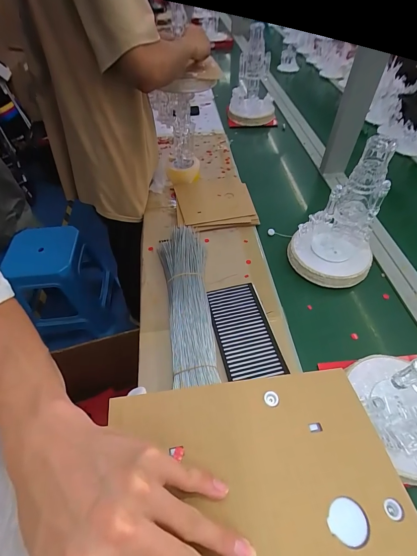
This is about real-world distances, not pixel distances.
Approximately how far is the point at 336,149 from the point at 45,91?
85.5 centimetres

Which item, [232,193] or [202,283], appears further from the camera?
[232,193]

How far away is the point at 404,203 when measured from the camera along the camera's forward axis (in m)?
1.079

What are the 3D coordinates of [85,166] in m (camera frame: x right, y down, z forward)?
(-0.335, -0.304, 0.797)

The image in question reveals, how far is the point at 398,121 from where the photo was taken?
3.817ft

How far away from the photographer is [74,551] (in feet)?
0.472

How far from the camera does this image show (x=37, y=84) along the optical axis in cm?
69.8

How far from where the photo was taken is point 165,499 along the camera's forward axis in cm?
17.3

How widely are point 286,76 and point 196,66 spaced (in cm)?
115.4

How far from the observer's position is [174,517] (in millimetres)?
173

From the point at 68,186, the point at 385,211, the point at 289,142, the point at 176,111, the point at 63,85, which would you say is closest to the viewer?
the point at 63,85

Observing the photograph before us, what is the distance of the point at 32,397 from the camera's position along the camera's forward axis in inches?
8.36

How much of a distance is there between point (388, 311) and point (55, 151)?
0.978m

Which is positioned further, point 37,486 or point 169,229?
point 169,229

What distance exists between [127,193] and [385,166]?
62.4cm

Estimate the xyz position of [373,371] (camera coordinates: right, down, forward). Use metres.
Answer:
(0.321, 0.183, 0.567)

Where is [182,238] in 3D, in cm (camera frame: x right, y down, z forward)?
(-7.0, -10.6, 79.1)

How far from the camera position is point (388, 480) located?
22.6 cm

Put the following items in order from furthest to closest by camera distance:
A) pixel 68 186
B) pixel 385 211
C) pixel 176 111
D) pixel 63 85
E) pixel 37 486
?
1. pixel 385 211
2. pixel 68 186
3. pixel 176 111
4. pixel 63 85
5. pixel 37 486

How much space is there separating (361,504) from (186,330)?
429 mm

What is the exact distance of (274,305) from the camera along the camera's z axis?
0.697 meters

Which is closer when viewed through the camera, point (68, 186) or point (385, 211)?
point (68, 186)
